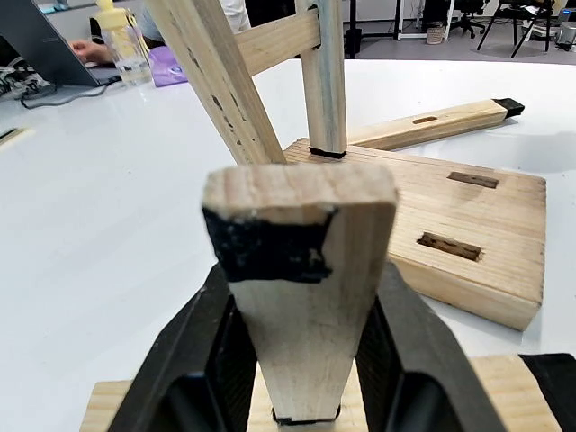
Does the spot at pixel (68, 353) lie beyond 40 cm of the camera? Reply YES or NO.
Answer:
NO
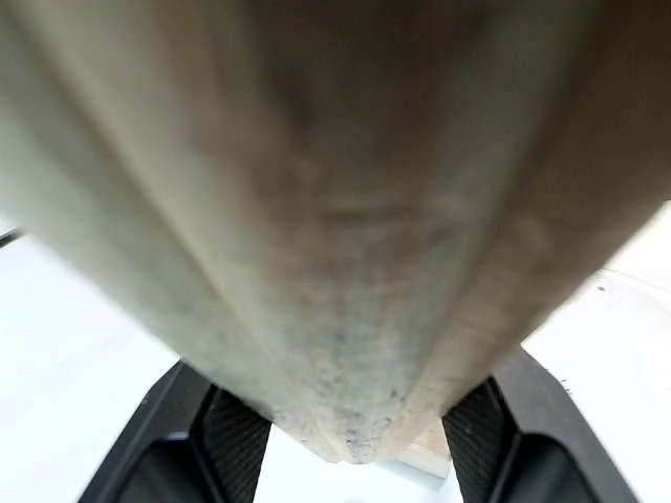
Does the spot at pixel (393, 423) lie beyond 20 cm of the camera? Reply YES or NO.
Answer:
NO
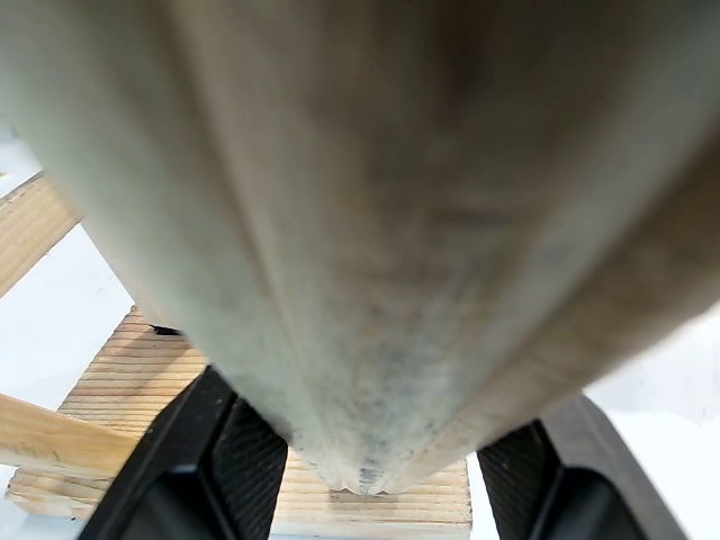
Does the spot at pixel (470, 82) lie beyond 7 cm of the camera? Reply YES or NO.
Answer:
NO
